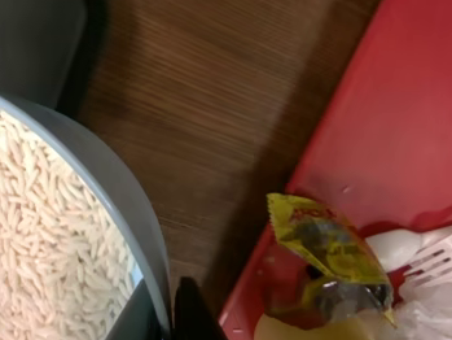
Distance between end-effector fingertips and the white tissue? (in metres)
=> 0.272 metres
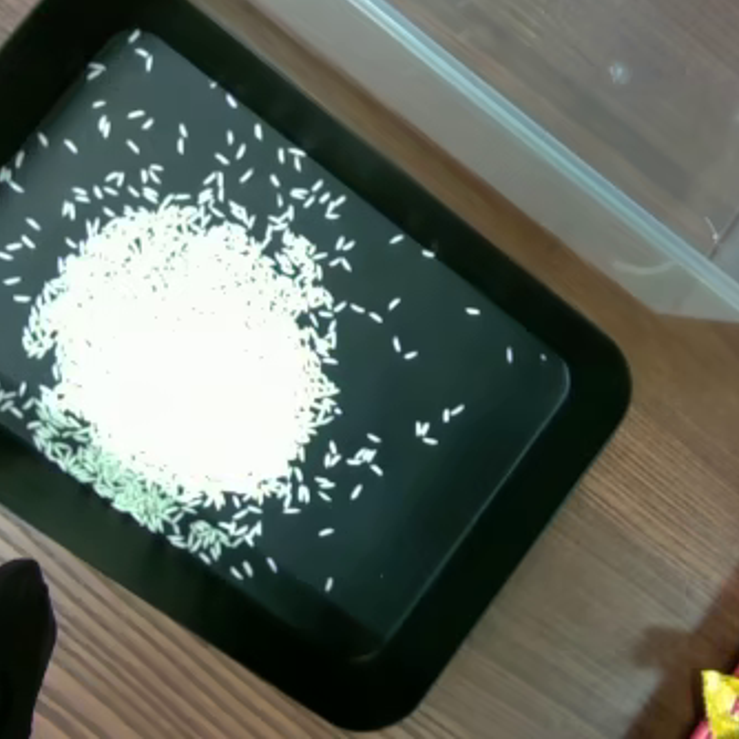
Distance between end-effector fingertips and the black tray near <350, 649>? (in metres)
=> 0.241 metres
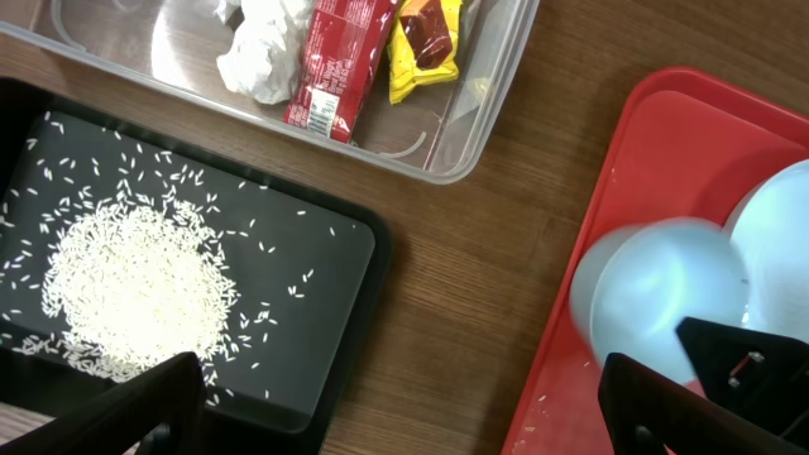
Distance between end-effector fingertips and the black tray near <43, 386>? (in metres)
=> 0.311 metres
